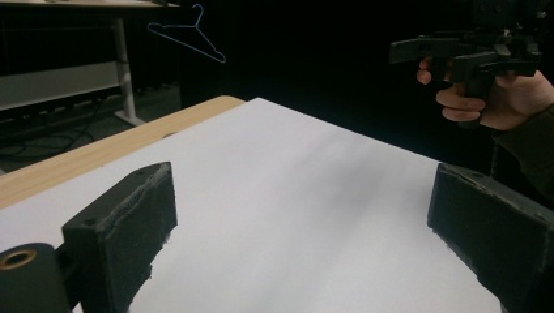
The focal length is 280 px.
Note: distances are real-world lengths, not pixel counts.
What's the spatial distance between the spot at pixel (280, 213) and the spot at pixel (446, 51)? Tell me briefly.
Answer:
It's about 27.7 centimeters.
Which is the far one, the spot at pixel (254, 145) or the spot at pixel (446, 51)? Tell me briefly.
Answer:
The spot at pixel (254, 145) lies farther out.
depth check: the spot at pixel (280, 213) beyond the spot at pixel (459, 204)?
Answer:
Yes.
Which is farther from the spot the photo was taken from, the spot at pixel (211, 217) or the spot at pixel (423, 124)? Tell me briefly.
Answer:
It would be the spot at pixel (423, 124).
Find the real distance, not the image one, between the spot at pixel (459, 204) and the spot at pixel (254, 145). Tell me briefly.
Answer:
I get 42.6 centimeters.
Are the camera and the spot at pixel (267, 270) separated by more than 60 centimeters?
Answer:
No.
